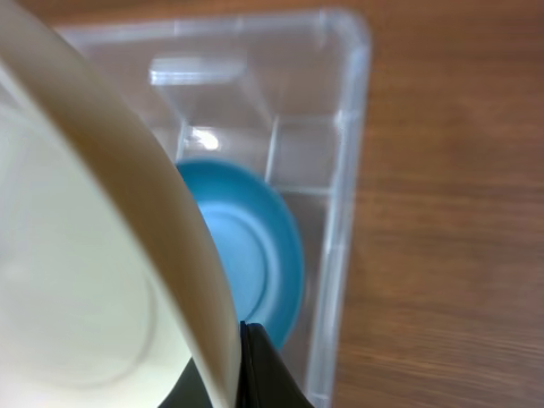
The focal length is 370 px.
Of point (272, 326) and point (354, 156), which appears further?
point (272, 326)

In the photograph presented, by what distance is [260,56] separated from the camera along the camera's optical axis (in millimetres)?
280

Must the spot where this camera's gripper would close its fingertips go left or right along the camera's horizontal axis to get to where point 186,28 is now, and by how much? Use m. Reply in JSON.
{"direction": "left", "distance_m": 0.057}

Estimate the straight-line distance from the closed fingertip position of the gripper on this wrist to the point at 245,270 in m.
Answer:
0.240

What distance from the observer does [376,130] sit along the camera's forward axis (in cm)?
36.1

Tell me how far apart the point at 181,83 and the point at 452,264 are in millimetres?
277

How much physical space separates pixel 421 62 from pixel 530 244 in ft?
0.623

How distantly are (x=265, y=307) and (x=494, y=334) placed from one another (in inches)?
7.18

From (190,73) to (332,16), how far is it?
12.5 centimetres

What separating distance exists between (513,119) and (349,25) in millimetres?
193

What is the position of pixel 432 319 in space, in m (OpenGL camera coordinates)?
(0.132, -0.095, -0.315)

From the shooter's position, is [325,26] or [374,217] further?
[374,217]

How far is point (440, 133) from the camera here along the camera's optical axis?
0.348 meters

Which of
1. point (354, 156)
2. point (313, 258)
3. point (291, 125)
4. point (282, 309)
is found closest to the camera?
point (354, 156)

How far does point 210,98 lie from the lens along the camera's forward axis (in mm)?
335

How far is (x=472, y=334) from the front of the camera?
30.6 centimetres

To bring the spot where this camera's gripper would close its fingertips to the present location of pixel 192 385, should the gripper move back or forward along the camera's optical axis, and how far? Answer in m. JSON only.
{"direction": "back", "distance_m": 0.034}

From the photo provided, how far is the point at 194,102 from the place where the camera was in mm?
347

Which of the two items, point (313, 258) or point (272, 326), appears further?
point (313, 258)

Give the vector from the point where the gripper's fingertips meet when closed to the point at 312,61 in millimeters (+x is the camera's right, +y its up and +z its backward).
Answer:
(37, 140, -181)

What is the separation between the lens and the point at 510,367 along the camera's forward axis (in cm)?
29.6

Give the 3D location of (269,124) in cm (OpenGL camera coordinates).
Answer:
(-0.4, 8.1, -37.4)

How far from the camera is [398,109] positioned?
0.361 m

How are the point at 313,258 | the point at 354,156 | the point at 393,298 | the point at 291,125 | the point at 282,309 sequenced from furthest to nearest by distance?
the point at 291,125, the point at 313,258, the point at 393,298, the point at 282,309, the point at 354,156

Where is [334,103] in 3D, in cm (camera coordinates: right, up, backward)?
(5.5, 8.9, -33.2)

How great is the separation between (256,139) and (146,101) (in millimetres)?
119

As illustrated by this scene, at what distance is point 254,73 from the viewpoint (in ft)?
0.974
